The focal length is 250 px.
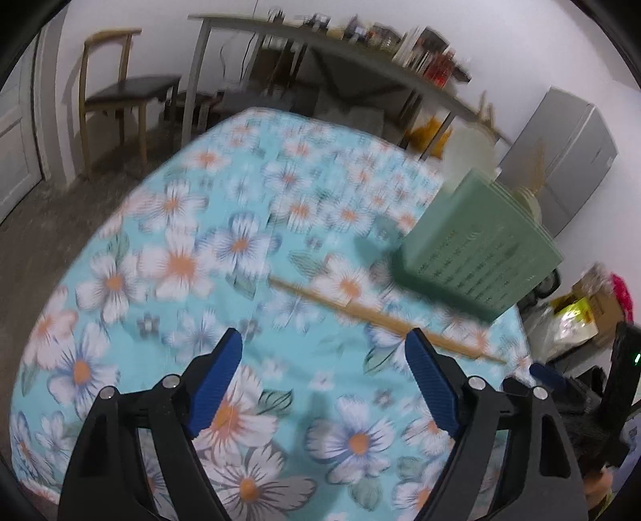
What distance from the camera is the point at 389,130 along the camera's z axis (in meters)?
1.154

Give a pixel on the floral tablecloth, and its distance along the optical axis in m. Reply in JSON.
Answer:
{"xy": [180, 257], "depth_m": 0.174}

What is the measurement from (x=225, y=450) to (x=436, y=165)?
170.9cm

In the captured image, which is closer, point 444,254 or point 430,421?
point 430,421

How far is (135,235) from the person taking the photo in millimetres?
164

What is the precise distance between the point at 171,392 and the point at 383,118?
56.44 inches

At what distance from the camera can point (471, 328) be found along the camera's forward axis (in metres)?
0.250

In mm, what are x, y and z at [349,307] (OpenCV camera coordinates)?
(24, 31, 206)

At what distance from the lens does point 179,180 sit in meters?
0.216

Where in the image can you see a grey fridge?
[561, 160]

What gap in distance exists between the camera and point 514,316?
29.9 centimetres

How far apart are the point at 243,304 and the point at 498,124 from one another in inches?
93.37

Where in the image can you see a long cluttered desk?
[321, 52]

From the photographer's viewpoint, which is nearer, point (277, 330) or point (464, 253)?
point (277, 330)

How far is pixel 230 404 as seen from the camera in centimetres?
12.8

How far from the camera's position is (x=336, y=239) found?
252mm

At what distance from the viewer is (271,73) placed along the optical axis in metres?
1.090

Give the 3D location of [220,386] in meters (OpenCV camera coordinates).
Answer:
(-0.039, 0.045, 0.083)

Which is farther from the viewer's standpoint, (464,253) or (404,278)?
(404,278)

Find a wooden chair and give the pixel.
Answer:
(120, 88)

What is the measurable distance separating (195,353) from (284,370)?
0.061 metres

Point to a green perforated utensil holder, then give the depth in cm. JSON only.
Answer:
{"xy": [477, 257], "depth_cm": 20.8}
